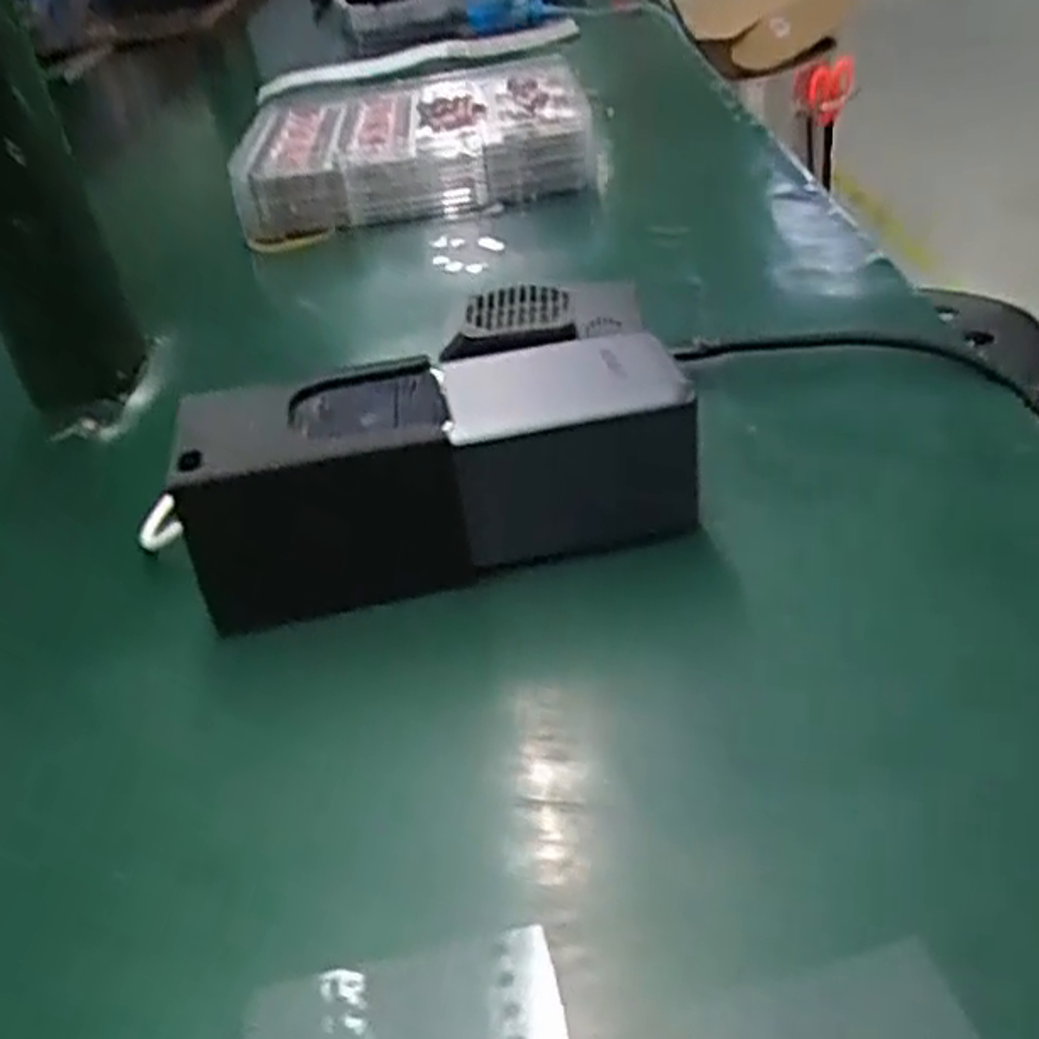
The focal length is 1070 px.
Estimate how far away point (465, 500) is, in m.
0.31
